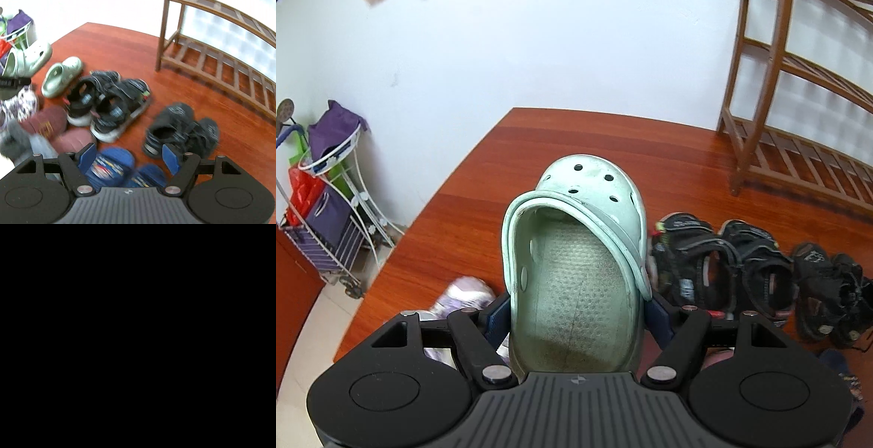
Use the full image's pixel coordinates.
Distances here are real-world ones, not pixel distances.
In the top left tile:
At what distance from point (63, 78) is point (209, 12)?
0.43 m

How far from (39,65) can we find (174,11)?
20.62 inches

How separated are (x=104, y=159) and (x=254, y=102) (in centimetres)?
45.2

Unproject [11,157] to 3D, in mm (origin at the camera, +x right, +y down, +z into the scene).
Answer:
(-251, 94, 209)

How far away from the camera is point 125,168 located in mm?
273

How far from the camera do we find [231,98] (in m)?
0.43

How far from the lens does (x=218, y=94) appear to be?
43.6 cm

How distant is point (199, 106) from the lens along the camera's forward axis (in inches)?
15.96

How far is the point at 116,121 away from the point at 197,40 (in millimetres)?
487

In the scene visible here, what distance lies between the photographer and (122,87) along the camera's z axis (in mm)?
311

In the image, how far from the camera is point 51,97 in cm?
38.3

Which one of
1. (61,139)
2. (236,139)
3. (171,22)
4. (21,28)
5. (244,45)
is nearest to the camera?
(61,139)

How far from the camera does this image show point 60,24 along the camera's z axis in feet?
2.70

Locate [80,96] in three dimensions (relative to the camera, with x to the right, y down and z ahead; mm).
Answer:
(-148, -41, 363)

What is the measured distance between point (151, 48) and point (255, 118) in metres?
0.47

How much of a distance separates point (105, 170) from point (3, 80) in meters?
0.23

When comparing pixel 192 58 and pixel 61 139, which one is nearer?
pixel 61 139

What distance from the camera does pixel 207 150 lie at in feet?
0.78

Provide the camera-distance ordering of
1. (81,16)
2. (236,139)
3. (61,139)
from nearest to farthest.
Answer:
(61,139), (236,139), (81,16)

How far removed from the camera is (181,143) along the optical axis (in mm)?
255

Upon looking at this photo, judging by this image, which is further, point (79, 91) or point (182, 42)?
point (182, 42)

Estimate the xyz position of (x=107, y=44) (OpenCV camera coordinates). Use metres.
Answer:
(-0.125, -0.283, 0.566)

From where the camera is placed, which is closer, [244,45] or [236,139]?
[236,139]
